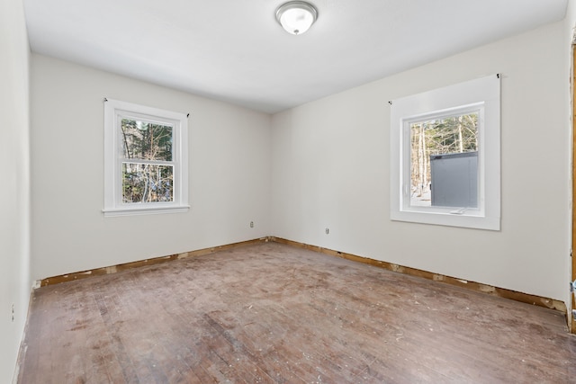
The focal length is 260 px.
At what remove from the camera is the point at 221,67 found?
132 inches

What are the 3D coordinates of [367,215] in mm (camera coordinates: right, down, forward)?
(1182, 347, 3900)

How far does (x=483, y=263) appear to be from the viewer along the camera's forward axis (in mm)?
2850

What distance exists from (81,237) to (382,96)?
14.3 ft

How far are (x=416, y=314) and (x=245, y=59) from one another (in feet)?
10.7

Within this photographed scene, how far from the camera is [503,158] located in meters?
2.73

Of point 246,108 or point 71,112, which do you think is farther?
point 246,108

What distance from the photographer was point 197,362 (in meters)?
1.68

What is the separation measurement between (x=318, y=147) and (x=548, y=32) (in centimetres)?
297

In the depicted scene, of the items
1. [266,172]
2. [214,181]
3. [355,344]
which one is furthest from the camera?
[266,172]

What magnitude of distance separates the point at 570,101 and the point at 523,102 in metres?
0.55

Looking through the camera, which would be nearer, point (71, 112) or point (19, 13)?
point (19, 13)

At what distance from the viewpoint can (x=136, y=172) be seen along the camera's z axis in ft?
12.5

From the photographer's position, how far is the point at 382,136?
3.73 meters

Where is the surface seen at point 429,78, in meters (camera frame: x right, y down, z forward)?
(1.77, -1.41, 3.28)

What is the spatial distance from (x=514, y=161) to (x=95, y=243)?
193 inches

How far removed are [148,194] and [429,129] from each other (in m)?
4.06

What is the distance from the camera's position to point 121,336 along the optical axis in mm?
1992

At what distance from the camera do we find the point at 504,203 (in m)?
2.72

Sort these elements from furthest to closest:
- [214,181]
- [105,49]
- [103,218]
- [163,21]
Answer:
1. [214,181]
2. [103,218]
3. [105,49]
4. [163,21]

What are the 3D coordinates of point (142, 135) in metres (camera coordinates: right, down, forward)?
(-2.14, -0.83, 3.86)

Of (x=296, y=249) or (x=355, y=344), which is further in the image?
(x=296, y=249)

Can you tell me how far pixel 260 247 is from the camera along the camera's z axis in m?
4.90
